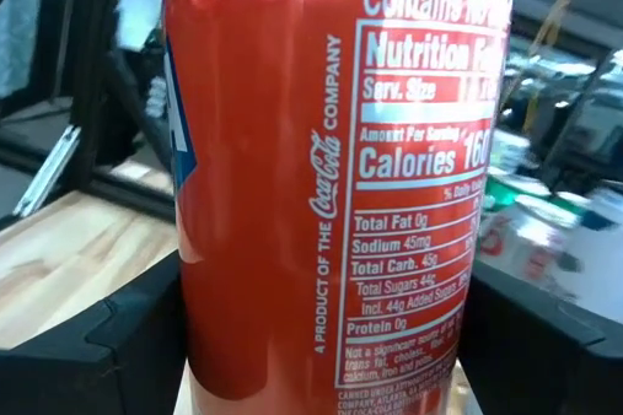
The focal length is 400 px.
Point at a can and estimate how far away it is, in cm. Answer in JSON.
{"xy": [336, 77], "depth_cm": 5.6}
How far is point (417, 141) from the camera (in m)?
0.060
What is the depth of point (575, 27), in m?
3.668
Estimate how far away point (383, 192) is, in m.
0.061
